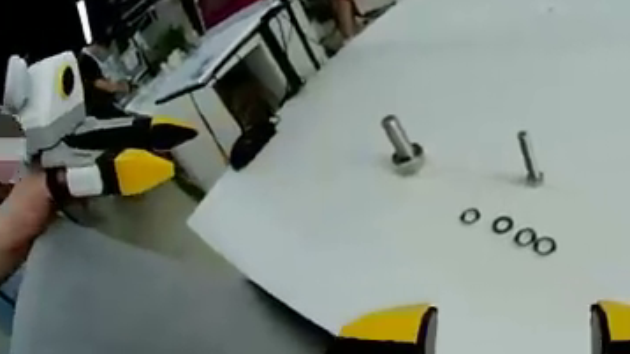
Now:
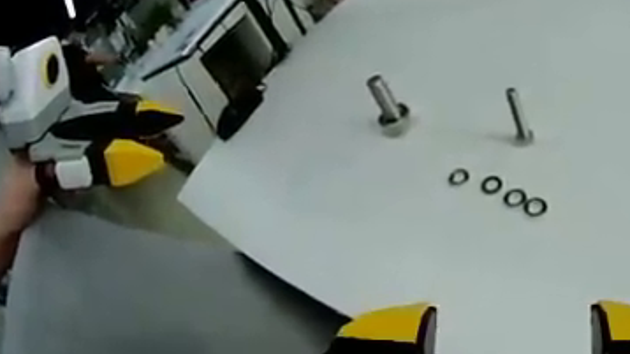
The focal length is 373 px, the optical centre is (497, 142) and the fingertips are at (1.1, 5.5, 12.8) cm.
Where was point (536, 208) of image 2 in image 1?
[545, 247]
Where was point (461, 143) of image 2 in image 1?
[473, 183]
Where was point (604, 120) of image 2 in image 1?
[612, 160]
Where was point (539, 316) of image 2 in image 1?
[544, 349]
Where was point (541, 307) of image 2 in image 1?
[546, 340]
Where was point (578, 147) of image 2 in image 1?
[586, 186]
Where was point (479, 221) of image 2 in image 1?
[489, 258]
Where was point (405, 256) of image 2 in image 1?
[415, 290]
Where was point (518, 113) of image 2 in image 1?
[529, 155]
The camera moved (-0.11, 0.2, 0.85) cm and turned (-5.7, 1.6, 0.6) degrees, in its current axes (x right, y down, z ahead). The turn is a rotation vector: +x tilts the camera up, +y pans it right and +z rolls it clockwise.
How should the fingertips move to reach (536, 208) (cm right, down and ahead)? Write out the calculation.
In image 1: (545, 247)
Lens distortion: small
With the camera's turn undone = (545, 247) rotated by (5.7, -1.6, -0.6) degrees = (534, 207)
Shift in x = 534 − 536 = -2 px, too small to triangulate
Estimated depth ≈ 29.4 cm
Right of the camera = (x − centre x) × depth ÷ focal length = (536 − 497) × 29.4 ÷ 373 = 3.1 cm
Down from the camera = (y − centre y) × depth ÷ focal length = (208 − 142) × 29.4 ÷ 373 = 5.2 cm
From the fingertips = (right, down, depth) − fingertips = (3.1, 5.2, 29.4) − (1.1, 5.5, 12.8) = (2.0, -0.3, 16.6) cm
Between the fingers? no
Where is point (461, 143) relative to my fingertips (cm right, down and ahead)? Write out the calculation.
In image 1: (473, 183)
Lens distortion: small
With the camera's turn undone = (473, 183) rotated by (5.7, -1.6, -0.6) degrees = (463, 146)
Shift in y = 146 − 143 = 3 px, too small to triangulate
Estimated depth ≈ 36.5 cm
Right of the camera = (x − centre x) × depth ÷ focal length = (461 − 497) × 36.5 ÷ 373 = -3.5 cm
Down from the camera = (y − centre y) × depth ÷ focal length = (143 − 142) × 36.5 ÷ 373 = 0.1 cm
From the fingertips = (right, down, depth) − fingertips = (-3.5, 0.1, 36.5) − (1.1, 5.5, 12.8) = (-4.6, -5.4, 23.7) cm
Between the fingers? no
